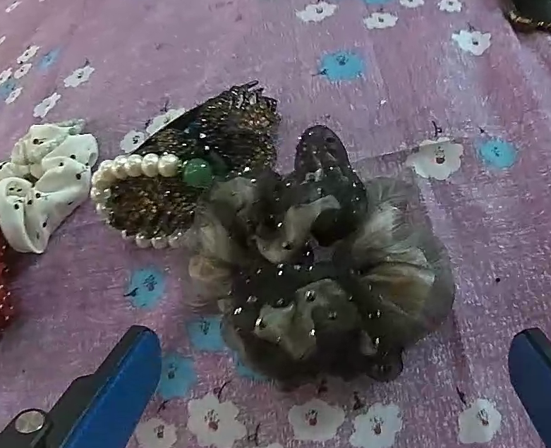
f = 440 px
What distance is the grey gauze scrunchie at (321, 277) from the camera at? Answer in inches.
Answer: It's about 6 in away.
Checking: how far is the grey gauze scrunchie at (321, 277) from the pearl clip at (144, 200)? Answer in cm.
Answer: 10 cm or so.
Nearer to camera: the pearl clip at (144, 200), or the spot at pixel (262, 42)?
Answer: The pearl clip at (144, 200) is the nearer one.
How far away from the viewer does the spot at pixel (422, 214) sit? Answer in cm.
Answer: Roughly 19 cm from the viewpoint.
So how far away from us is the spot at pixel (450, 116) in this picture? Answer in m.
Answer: The depth is 0.21 m.
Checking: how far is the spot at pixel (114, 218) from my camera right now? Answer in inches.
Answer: 8 in or so.
